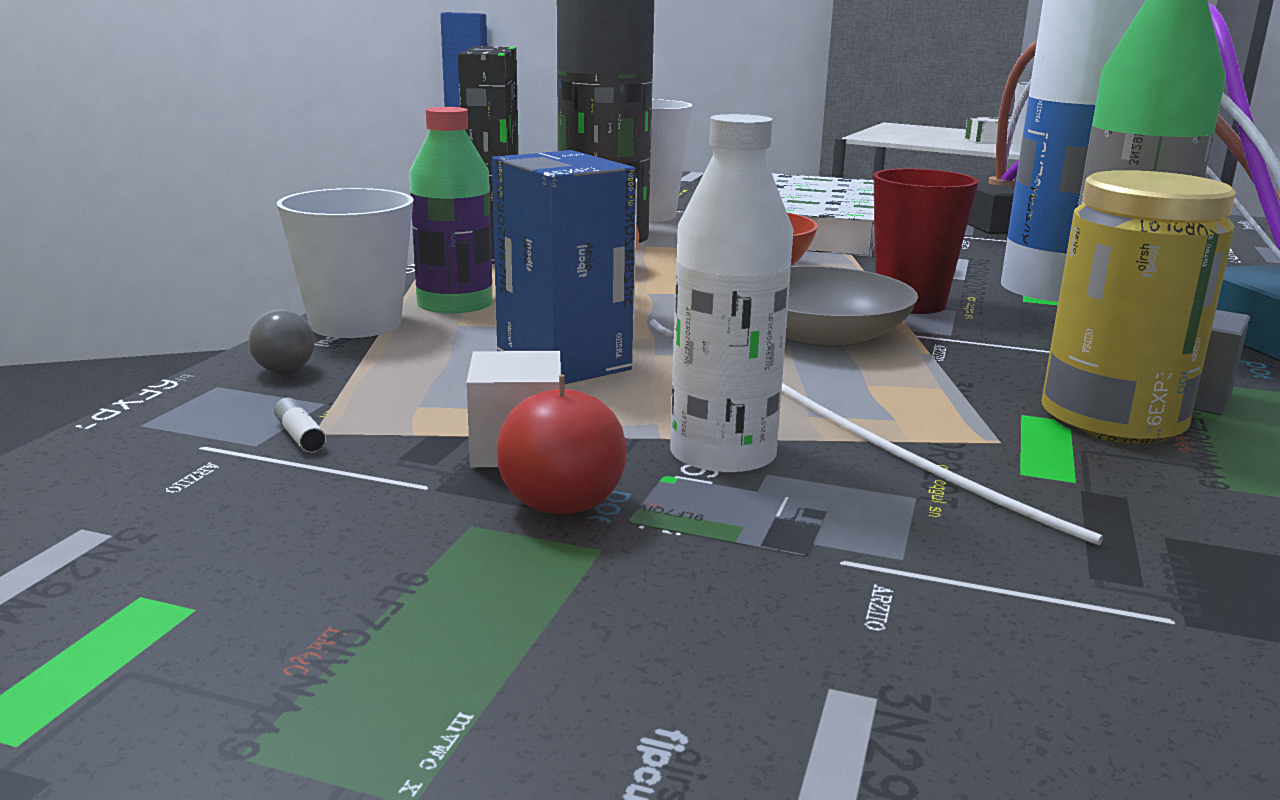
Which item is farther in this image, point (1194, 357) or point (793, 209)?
point (793, 209)

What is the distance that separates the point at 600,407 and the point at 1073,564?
0.23 metres

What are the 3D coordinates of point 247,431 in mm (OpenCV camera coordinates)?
(-218, 18, 603)

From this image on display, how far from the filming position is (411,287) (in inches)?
34.39

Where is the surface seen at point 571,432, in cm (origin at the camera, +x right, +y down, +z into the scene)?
(-3.1, 1.5, 49.0)

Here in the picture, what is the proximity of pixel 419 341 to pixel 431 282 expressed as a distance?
0.07 metres

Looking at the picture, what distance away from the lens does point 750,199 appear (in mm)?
522

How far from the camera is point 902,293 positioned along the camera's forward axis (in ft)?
2.59

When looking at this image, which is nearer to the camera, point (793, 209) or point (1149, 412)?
point (1149, 412)

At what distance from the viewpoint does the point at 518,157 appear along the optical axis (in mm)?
681

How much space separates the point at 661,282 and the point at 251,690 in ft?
1.88

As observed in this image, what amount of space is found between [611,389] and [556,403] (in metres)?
0.17

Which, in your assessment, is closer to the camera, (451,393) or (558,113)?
(451,393)

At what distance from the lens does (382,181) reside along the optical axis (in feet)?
10.64

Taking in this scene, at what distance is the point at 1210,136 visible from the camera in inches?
27.97

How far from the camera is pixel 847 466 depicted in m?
0.58

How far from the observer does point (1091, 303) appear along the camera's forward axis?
59.6 centimetres
